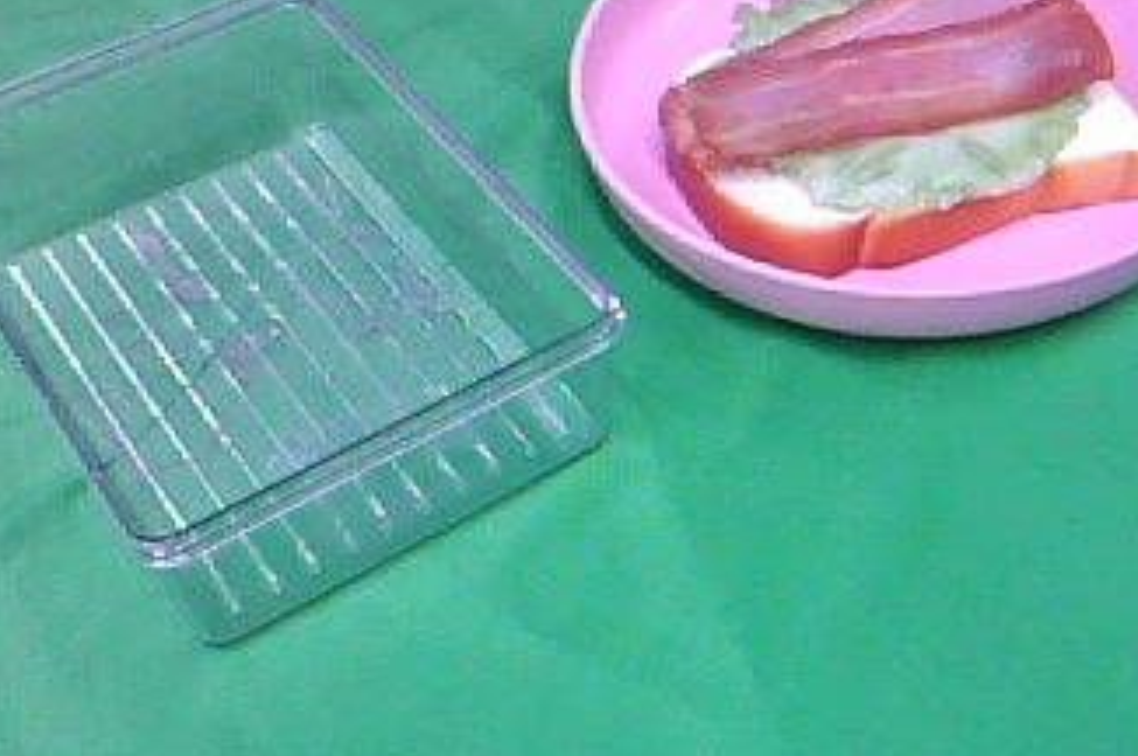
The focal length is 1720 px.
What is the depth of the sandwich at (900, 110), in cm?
52.3
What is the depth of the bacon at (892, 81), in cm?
52.2
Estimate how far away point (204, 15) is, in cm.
53.0
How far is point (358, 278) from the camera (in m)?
0.519
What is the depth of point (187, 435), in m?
0.479
